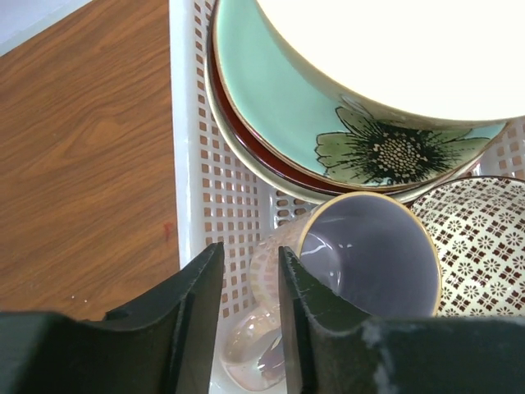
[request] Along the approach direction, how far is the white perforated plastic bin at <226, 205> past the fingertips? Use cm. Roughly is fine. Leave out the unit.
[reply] 8
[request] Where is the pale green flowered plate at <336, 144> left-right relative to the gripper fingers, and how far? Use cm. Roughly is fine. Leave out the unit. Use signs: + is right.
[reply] 5
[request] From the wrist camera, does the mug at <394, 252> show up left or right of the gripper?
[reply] right
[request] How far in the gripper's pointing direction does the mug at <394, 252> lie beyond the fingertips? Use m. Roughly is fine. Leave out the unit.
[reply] 0.02
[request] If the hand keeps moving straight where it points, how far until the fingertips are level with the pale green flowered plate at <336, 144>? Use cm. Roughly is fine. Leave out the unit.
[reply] 8
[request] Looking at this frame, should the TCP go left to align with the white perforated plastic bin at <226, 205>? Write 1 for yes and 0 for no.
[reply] 1
